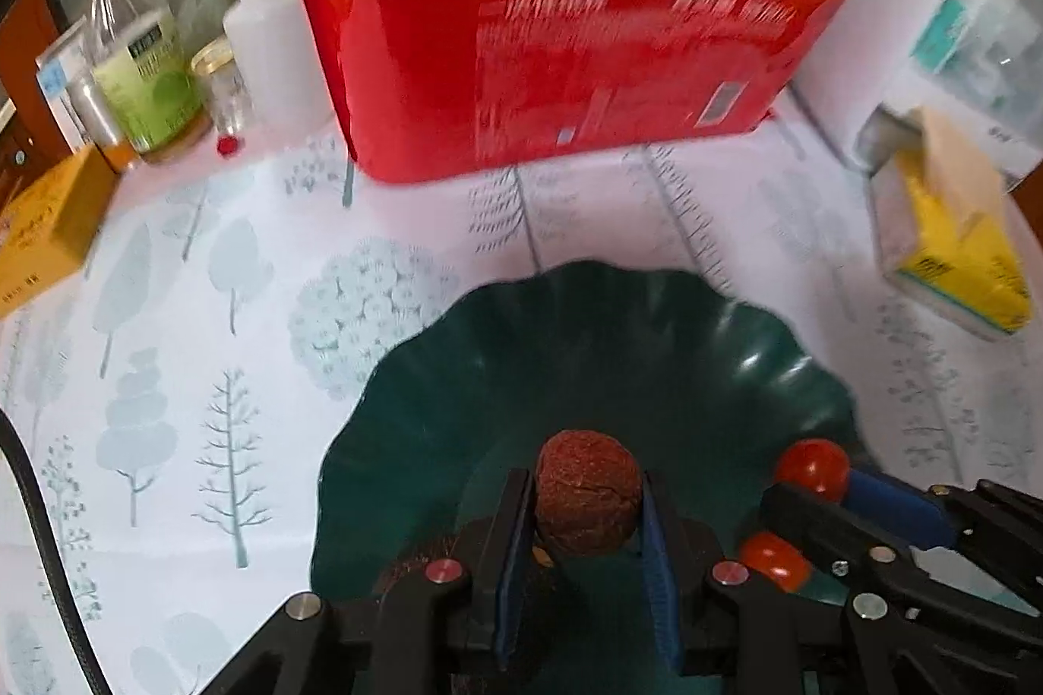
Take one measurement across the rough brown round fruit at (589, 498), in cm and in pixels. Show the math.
Actual size ≈ 3.1 cm
Endpoints: (589, 430), (589, 557)
Apparent size = 557 − 430 = 127 px
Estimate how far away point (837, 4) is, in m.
0.176
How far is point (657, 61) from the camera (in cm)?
19.6
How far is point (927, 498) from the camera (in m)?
0.118
